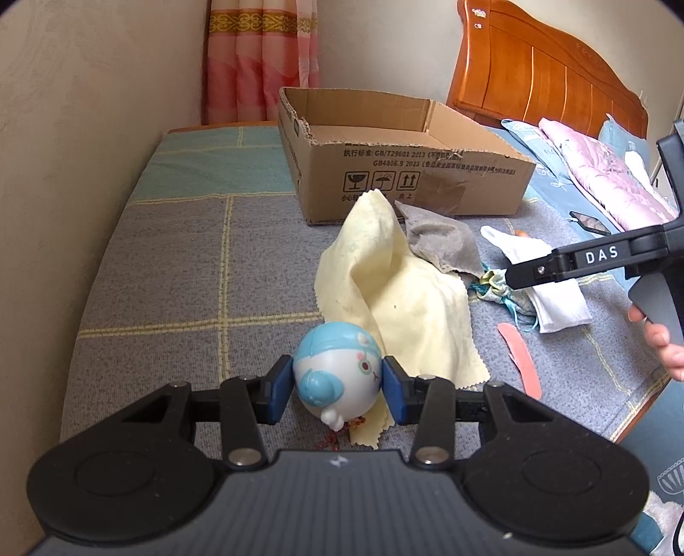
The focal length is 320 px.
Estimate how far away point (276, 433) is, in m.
0.151
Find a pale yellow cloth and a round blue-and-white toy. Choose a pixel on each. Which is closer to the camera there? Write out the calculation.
Pale yellow cloth: pixel (371, 282), depth ≈ 20.8 cm
Round blue-and-white toy: pixel (338, 377), depth ≈ 12.3 cm
Compare the depths: 12.3 < 20.8
Closer to the camera: round blue-and-white toy
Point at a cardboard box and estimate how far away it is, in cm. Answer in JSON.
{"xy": [347, 143], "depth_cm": 22.1}
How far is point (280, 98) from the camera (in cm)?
33.8
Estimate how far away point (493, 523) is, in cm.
3.9
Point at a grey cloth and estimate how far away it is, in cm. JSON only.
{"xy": [440, 240], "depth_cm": 23.0}
